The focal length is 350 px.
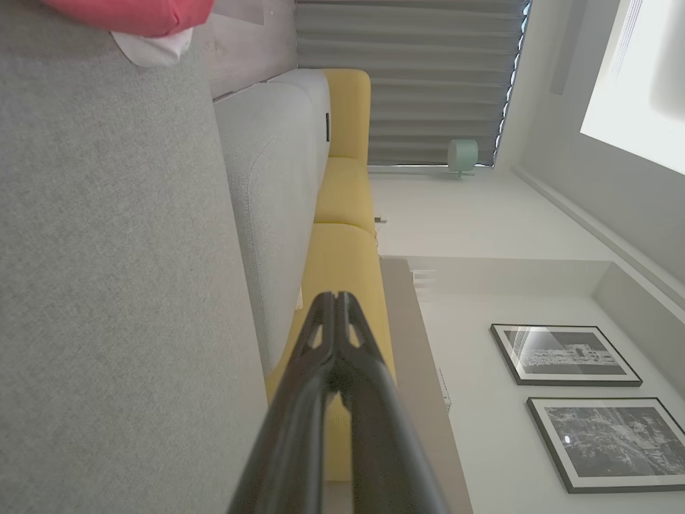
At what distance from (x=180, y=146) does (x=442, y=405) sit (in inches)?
49.10

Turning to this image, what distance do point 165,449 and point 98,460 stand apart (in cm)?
6.9

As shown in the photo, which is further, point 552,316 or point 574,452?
point 552,316

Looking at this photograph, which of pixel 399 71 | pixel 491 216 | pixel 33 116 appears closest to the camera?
pixel 33 116

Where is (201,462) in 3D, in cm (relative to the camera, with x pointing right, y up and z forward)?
(-12.3, -17.9, 28.9)

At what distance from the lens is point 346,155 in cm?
292.9

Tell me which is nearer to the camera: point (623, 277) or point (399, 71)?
point (623, 277)

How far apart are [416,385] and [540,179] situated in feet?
9.911

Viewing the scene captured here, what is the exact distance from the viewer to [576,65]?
9.993 ft

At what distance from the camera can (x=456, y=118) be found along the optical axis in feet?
12.237

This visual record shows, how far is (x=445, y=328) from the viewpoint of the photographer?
2035mm

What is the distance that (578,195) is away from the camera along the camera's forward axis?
2.920 metres

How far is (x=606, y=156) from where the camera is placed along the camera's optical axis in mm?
2642

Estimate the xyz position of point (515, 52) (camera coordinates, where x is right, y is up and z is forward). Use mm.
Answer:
(1673, 1983, 3428)

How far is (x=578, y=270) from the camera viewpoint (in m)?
2.243

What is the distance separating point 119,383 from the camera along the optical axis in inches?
7.30

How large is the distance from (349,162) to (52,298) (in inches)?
109.58

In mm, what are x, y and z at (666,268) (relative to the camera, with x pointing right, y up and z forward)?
(1958, -69, 2076)

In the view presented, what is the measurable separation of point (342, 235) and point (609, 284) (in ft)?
5.891

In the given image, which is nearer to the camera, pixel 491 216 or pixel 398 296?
pixel 398 296

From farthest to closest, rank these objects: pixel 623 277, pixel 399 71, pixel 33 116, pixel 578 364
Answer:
pixel 399 71 > pixel 623 277 > pixel 578 364 > pixel 33 116

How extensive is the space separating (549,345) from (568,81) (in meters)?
2.561

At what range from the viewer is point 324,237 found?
1.690 m
